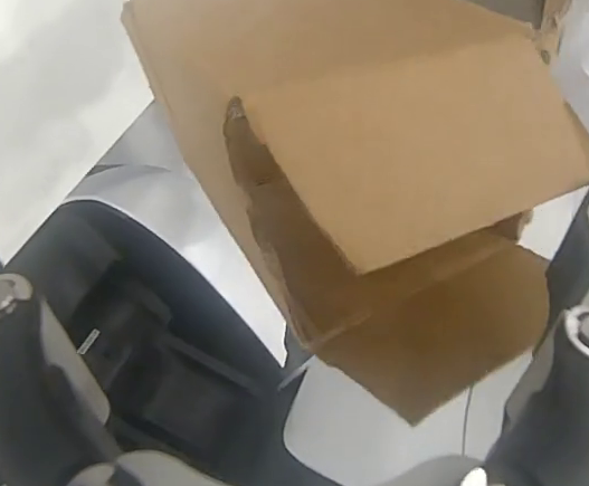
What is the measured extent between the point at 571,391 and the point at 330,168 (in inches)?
2.06

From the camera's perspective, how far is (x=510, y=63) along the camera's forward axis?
115 millimetres

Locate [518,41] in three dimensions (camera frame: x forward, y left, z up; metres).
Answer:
(0.118, -0.052, 0.047)

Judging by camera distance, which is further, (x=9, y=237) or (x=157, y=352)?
(x=157, y=352)

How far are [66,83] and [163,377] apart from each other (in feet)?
1.981

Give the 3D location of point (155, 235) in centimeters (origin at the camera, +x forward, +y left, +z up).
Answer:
(80.2, 20.5, 1.2)

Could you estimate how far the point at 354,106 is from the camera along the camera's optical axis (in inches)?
4.08

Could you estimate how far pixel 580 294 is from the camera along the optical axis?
0.095m

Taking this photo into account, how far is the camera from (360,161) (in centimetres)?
10.1

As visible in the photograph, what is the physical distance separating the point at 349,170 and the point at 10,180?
29.9 cm

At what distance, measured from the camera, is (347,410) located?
50.7cm

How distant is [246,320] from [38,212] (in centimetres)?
61.9

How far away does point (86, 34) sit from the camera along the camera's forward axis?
365 mm

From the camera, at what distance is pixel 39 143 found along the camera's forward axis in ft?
1.130

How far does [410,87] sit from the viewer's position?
4.24 inches

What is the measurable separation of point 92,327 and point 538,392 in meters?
0.829

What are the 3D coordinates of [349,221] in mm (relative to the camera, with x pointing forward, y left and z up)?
(97, -10, 4)

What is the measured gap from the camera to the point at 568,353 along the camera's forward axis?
0.277 ft
